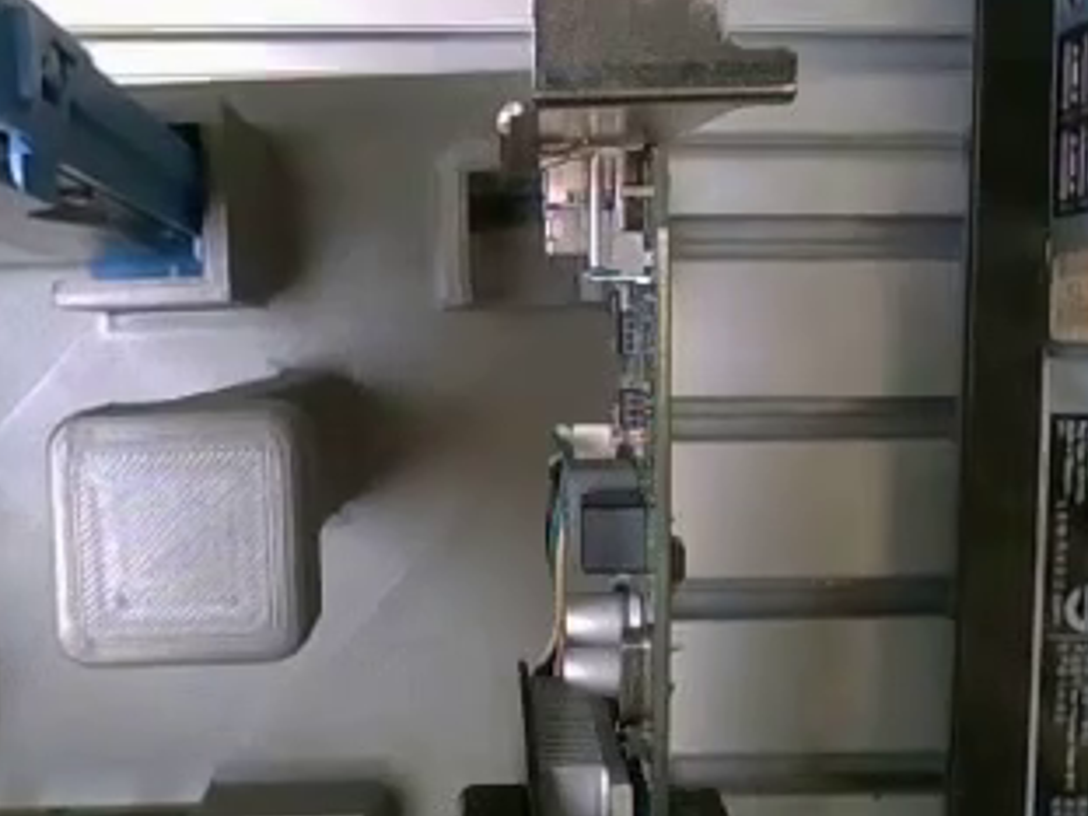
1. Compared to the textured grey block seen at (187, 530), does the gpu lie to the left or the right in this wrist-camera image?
Right
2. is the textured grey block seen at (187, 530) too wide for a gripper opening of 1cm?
Yes
